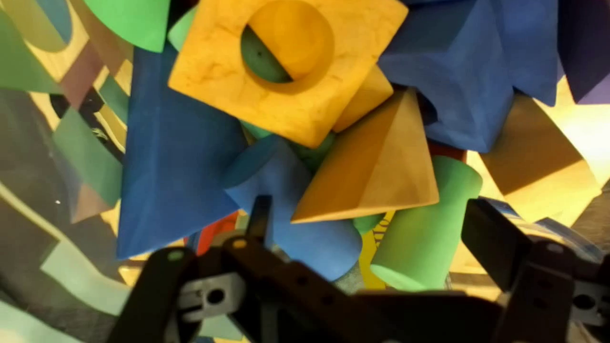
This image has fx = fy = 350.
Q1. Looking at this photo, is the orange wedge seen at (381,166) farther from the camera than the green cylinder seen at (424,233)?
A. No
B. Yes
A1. A

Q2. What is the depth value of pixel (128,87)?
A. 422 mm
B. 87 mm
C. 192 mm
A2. C

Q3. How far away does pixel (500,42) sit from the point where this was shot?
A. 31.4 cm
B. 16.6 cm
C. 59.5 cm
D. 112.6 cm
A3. B

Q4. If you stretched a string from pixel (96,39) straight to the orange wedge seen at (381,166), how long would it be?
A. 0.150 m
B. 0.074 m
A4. A

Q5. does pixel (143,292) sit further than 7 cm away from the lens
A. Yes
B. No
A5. A

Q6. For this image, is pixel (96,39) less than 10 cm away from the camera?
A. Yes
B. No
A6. B

